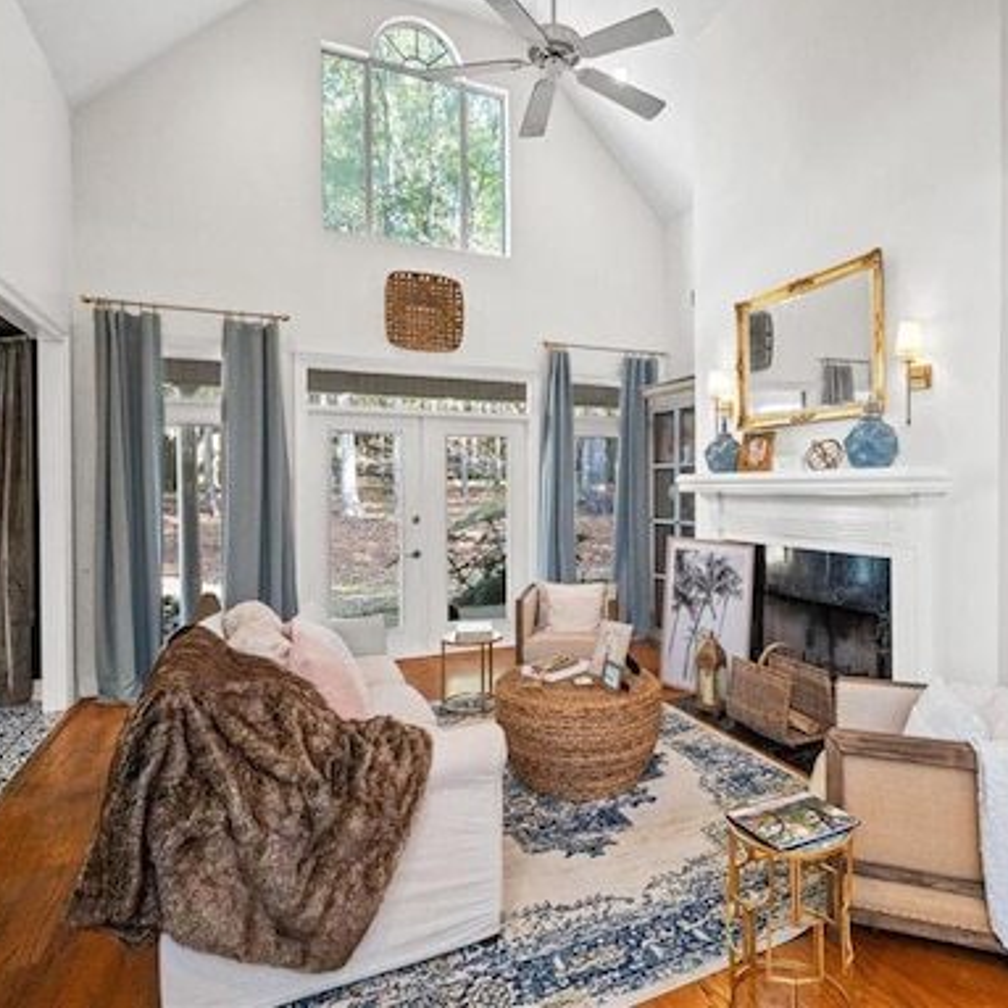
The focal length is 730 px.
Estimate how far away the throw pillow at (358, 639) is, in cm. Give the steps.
Endpoints: (328, 625), (387, 625)
Actual size: about 32.5 cm
Apparent size = 387 - 328 = 59 px
Depth = focal length * actual size / apparent size = 730 * 32.5 / 59 = 402.1 cm
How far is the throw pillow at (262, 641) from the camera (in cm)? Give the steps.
Endpoints: (227, 634), (288, 652)
Actual size: about 22.3 cm
Apparent size = sqrt((288 - 227)^2 + (652 - 634)^2) = 64 px
Depth = focal length * actual size / apparent size = 730 * 22.3 / 64 = 254.4 cm
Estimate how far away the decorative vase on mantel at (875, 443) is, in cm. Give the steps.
Endpoints: (842, 441), (900, 441)
Actual size: about 26.7 cm
Apparent size = 900 - 842 = 58 px
Depth = focal length * actual size / apparent size = 730 * 26.7 / 58 = 336.1 cm
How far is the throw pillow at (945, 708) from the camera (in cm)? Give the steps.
Endpoints: (903, 731), (988, 731)
Actual size: about 25.0 cm
Apparent size = 988 - 903 = 85 px
Depth = focal length * actual size / apparent size = 730 * 25.0 / 85 = 214.7 cm
